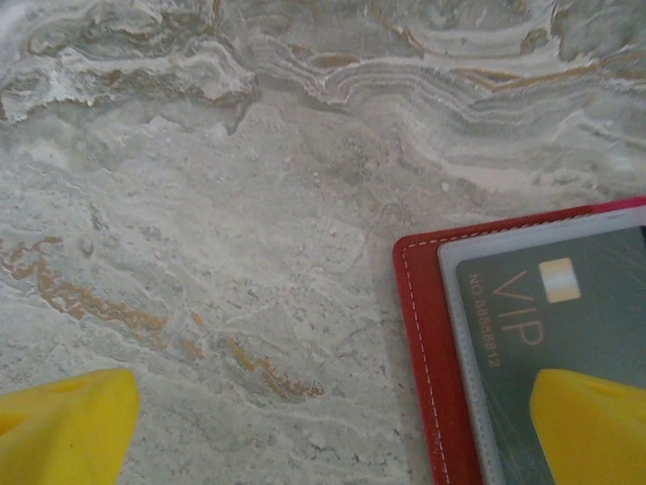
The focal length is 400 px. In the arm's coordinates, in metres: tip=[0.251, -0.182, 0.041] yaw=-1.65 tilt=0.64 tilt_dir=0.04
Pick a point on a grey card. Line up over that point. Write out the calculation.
Grey card: at (565, 314)
Spot straight below the gripper: (341, 376)
Gap right in the image ≈ 0.061 m
Gap up in the image ≈ 0.018 m
Image right, in the arm's axes = (cos(yaw), sin(yaw)) = (cos(-1.65), sin(-1.65)) = (-0.079, -0.997)
Image up, in the arm's axes = (-sin(yaw), cos(yaw)) = (0.997, -0.079)
Move = gap right · image right + gap up · image up = 0.061 · (-0.079, -0.997) + 0.018 · (0.997, -0.079) = (0.013, -0.062) m
Goal = tip + move = (0.251, -0.182) + (0.013, -0.062) = (0.264, -0.244) m
Distance to move = √(0.013² + (-0.062)²) = 0.063 m
Lined up before moving (within 0.02 m)? 0.063 ≥ 0.02, so no
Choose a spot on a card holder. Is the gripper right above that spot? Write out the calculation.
Card holder: at (419, 345)
Spot straight below the gripper: (341, 376)
Gap right in the image ≈ 0.022 m
Gap up in the image ≈ 0.010 m
Image right, in the arm's axes = (cos(yaw), sin(yaw)) = (cos(-1.65), sin(-1.65)) = (-0.079, -0.997)
Image up, in the arm's axes = (-sin(yaw), cos(yaw)) = (0.997, -0.079)
Move = gap right · image right + gap up · image up = 0.022 · (-0.079, -0.997) + 0.010 · (0.997, -0.079) = (0.008, -0.023) m
Goal = tip + move = (0.251, -0.182) + (0.008, -0.023) = (0.259, -0.205) m
Distance to move = √(0.008² + (-0.023)²) = 0.024 m
Lined up (within 0.02 m)? 0.024 ≥ 0.02, so no
